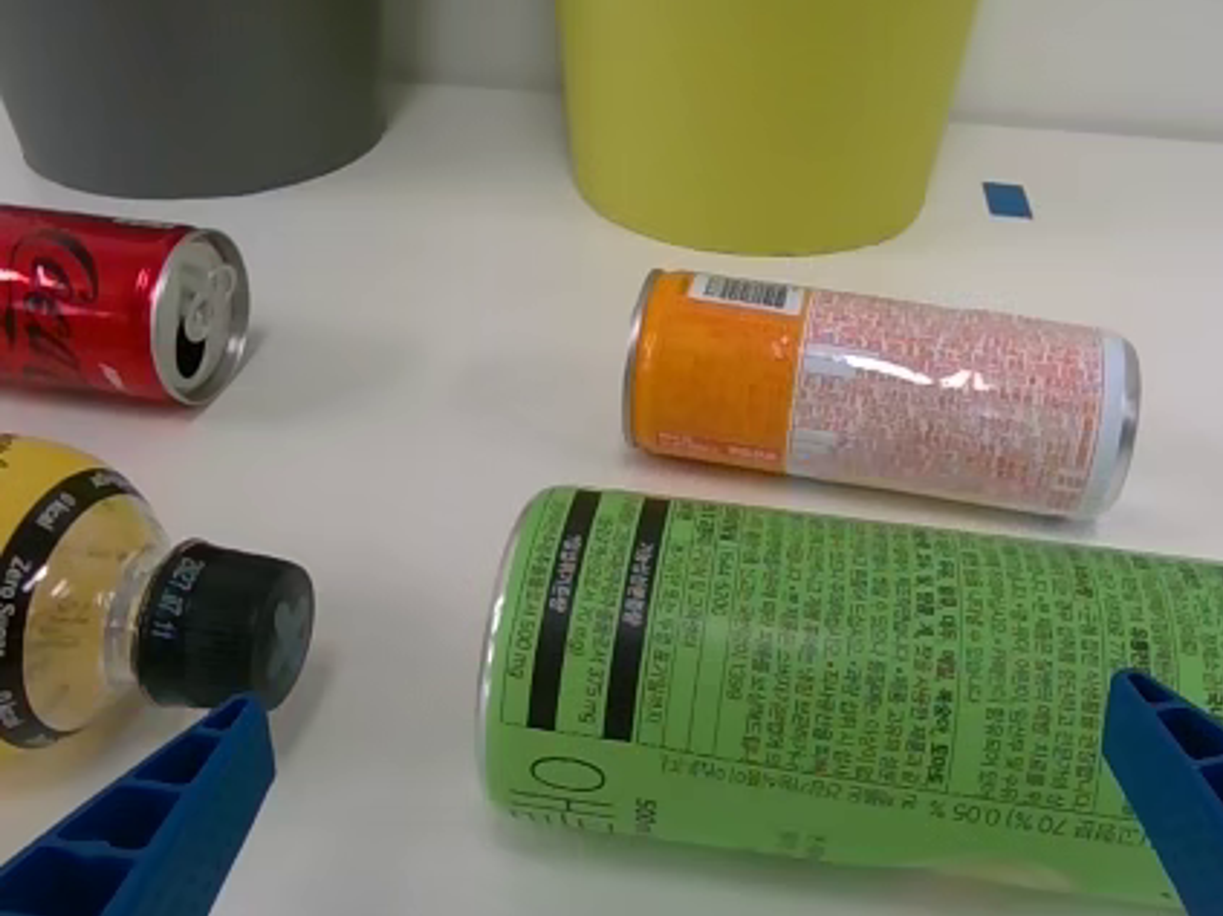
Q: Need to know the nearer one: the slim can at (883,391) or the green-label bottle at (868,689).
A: The green-label bottle
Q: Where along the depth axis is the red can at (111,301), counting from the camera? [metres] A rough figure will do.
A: About 0.31 metres
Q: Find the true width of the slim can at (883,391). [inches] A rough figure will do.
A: About 2 inches
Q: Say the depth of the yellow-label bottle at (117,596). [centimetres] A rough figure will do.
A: About 21 centimetres
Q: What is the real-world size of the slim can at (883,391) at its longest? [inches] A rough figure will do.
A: About 5 inches
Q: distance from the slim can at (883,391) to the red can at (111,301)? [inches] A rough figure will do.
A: About 8 inches
